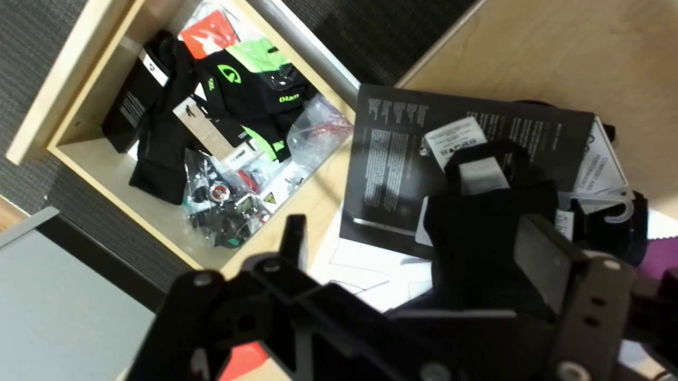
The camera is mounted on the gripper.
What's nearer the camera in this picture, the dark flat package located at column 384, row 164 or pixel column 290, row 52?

the dark flat package located at column 384, row 164

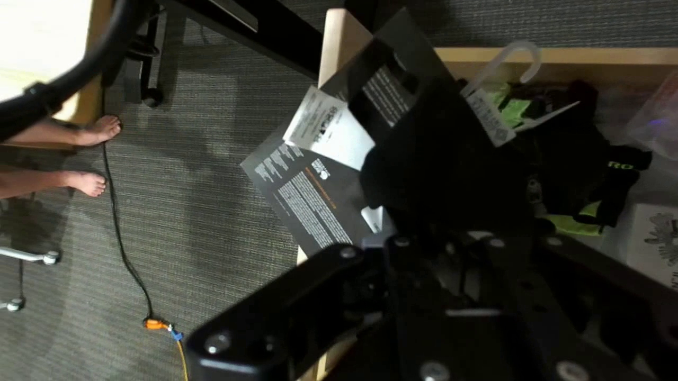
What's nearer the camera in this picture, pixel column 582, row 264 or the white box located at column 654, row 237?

pixel column 582, row 264

